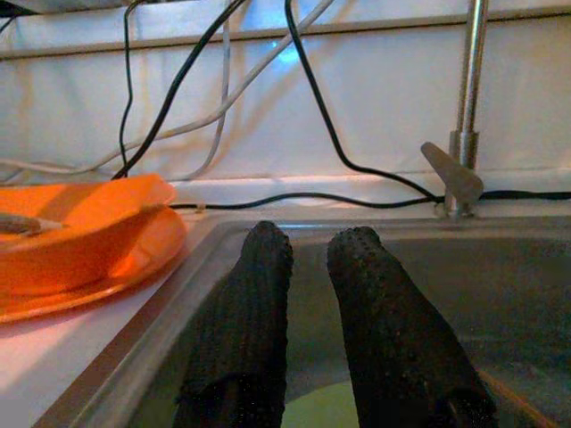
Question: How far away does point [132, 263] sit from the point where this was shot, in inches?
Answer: 11.9

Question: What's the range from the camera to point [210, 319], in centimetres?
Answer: 6.8

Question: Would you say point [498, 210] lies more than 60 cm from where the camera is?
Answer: no

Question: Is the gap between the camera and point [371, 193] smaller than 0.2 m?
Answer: no

